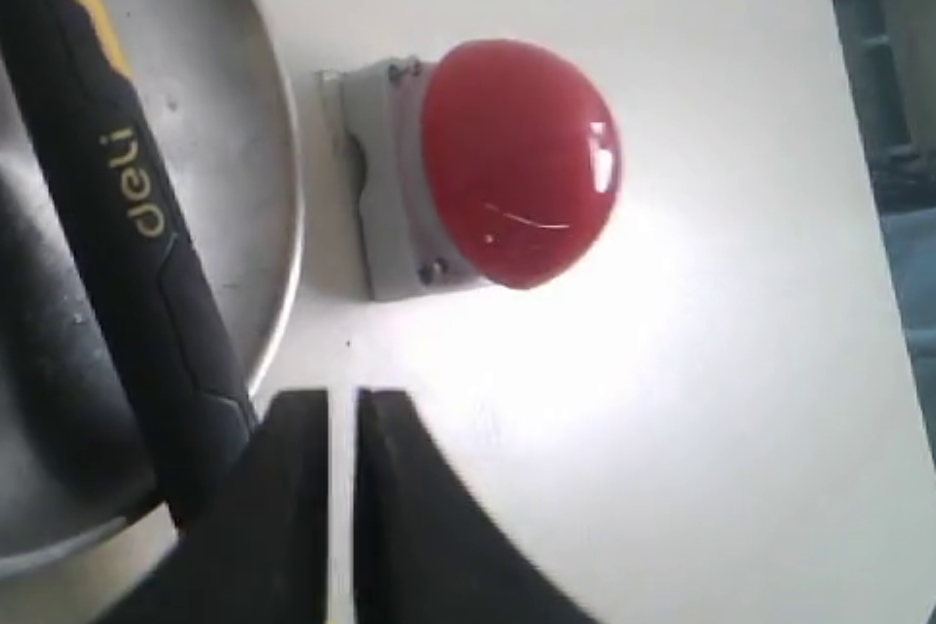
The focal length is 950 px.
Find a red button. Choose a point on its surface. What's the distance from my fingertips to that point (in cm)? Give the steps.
Where the fingertips would meet: at (353, 458), depth ≈ 12.0 cm
Red button: at (519, 131), depth ≈ 31.2 cm
Ahead = object depth - fingertip depth = 31.2 - 12.0 = 19.2 cm
Right of the fingertips ≈ 5.7 cm
Down from the fingertips ≈ -5.6 cm
Total distance = √(ahead² + right² + down²) = √(19.2² + 5.7² + (-5.6)²) = 20.8 cm
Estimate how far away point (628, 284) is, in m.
0.484
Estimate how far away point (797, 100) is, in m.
0.731
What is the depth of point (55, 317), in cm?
24.6
